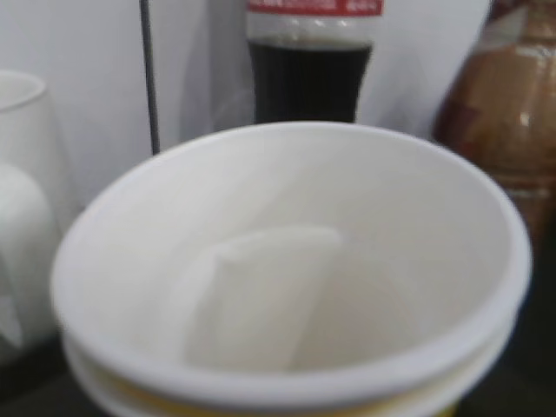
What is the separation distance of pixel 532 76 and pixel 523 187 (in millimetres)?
40

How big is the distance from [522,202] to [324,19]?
0.104 metres

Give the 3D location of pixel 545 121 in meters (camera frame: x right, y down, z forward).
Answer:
(0.094, -0.026, 0.152)

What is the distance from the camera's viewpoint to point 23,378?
13.8 cm

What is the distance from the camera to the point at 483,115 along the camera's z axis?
6.32 inches

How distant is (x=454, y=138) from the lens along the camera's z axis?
169 mm

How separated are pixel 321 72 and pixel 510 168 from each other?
0.080 metres

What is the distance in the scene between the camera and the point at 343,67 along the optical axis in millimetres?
176

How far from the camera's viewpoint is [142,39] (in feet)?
0.713

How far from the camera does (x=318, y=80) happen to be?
0.574ft

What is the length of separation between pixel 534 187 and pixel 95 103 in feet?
0.670

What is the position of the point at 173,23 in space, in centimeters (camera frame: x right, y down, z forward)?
(-5.3, -8.7, 21.8)

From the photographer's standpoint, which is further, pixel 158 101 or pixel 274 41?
pixel 158 101

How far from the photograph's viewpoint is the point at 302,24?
6.62 inches

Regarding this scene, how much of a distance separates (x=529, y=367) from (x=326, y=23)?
5.81 inches

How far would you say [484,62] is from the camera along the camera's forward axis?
0.527ft

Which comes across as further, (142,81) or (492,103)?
(142,81)

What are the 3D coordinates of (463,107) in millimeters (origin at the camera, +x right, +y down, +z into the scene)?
(72, -34, 166)

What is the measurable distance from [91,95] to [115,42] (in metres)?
0.029

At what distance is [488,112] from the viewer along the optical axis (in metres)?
0.159
